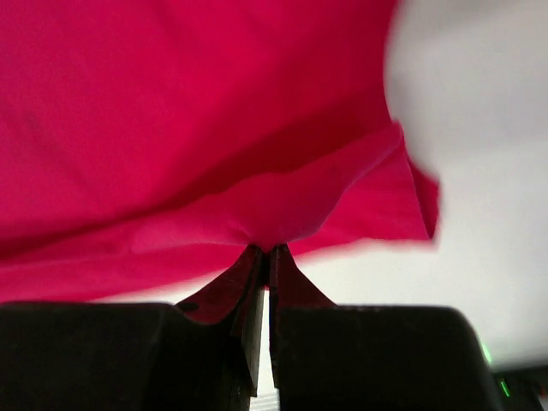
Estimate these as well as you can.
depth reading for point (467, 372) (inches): 1.2
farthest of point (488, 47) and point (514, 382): point (514, 382)
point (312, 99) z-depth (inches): 7.9
